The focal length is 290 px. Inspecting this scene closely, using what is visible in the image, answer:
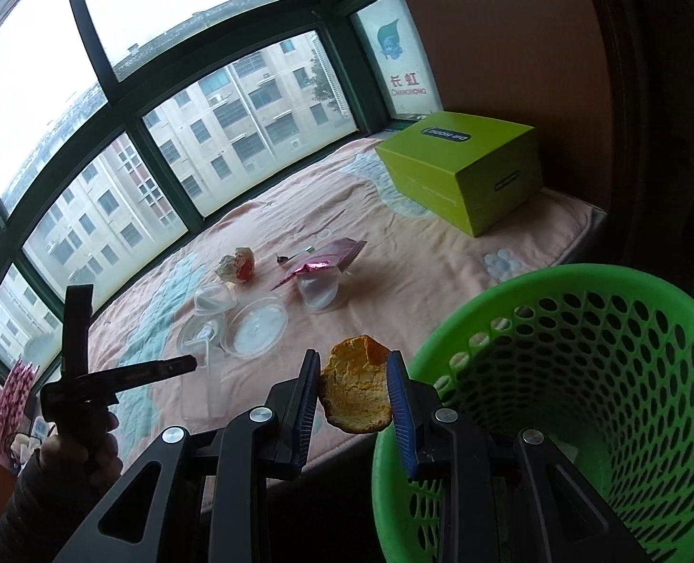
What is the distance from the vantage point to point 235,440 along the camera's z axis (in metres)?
0.066

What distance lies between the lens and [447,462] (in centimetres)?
6.3

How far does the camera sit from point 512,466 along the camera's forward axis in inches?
2.31

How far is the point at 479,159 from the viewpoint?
0.261m

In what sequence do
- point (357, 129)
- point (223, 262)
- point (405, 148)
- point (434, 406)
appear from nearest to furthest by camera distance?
point (434, 406) → point (405, 148) → point (223, 262) → point (357, 129)

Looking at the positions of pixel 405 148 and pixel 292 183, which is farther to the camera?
pixel 292 183

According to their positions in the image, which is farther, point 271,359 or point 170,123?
point 170,123

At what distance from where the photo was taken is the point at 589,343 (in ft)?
0.653

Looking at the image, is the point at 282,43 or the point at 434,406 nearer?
the point at 434,406

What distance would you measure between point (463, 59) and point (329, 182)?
0.392 m

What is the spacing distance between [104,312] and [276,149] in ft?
2.468

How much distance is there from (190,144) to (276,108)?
270 mm

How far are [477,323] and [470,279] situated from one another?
79 mm

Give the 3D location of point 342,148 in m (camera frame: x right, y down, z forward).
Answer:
(-0.014, -0.381, 0.782)

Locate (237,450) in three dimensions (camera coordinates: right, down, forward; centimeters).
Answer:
(-2.8, 4.3, 6.2)

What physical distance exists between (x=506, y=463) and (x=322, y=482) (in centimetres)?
19.9

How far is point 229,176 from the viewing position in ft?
2.528

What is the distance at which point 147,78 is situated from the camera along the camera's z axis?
482 millimetres

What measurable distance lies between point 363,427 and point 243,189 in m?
0.844

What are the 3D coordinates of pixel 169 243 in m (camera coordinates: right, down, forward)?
(-0.546, -0.118, 0.776)

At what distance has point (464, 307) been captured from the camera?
0.207 m

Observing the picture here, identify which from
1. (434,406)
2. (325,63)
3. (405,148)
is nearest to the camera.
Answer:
(434,406)

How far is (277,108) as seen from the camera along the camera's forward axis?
730 millimetres
